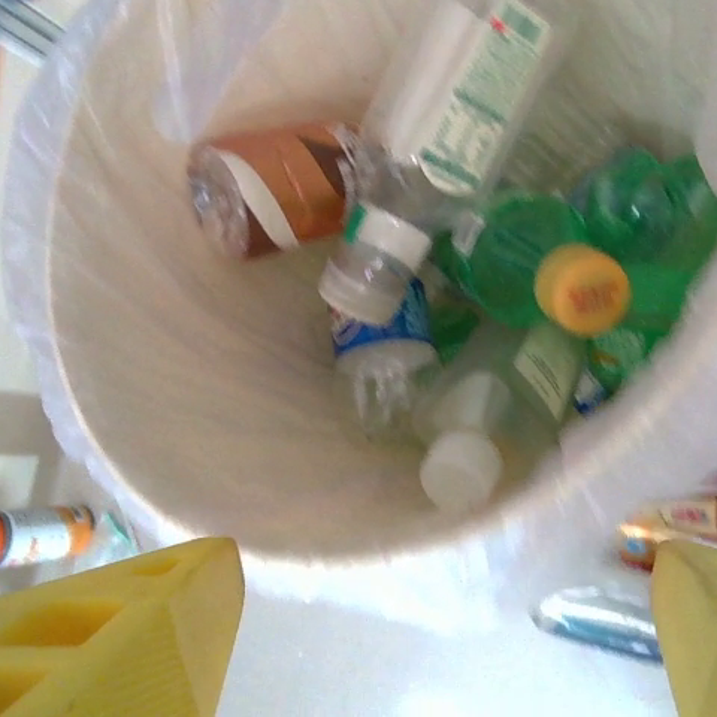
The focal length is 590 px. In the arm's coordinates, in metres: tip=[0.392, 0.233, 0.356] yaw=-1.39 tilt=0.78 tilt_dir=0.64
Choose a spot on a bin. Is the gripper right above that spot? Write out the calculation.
Bin: at (184, 362)
Spot straight below the gripper: (521, 546)
Offset right in the picture: about -0.170 m
Offset up in the picture: about 0.067 m
Picture right, in the arm's axes = (cos(yaw), sin(yaw)) = (cos(-1.39), sin(-1.39)) = (0.180, -0.984)
Picture up, in the arm's axes = (-sin(yaw), cos(yaw)) = (0.984, 0.180)
Move = offset right * picture right + offset up * picture up = -0.170 * (0.180, -0.984) + 0.067 * (0.984, 0.180) = (0.035, 0.179) m
Goal = tip + move = (0.392, 0.233) + (0.035, 0.179) = (0.427, 0.412) m
Length of the move = sqrt(0.035^2 + 0.179^2) = 0.182 m
Lined up (within 0.02 m)? 0.182 >= 0.02, so no
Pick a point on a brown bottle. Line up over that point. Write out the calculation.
Brown bottle: at (271, 190)
Spot straight below the gripper: (521, 546)
Offset right in the picture: about -0.127 m
Offset up in the picture: about 0.141 m
Picture right, in the arm's axes = (cos(yaw), sin(yaw)) = (cos(-1.39), sin(-1.39)) = (0.180, -0.984)
Picture up, in the arm's axes = (-sin(yaw), cos(yaw)) = (0.984, 0.180)
Move = offset right * picture right + offset up * picture up = -0.127 * (0.180, -0.984) + 0.141 * (0.984, 0.180) = (0.116, 0.150) m
Goal = tip + move = (0.392, 0.233) + (0.116, 0.150) = (0.508, 0.383) m
Length of the move = sqrt(0.116^2 + 0.150^2) = 0.190 m
Already lined up (within 0.02 m)? 0.190 >= 0.02, so no
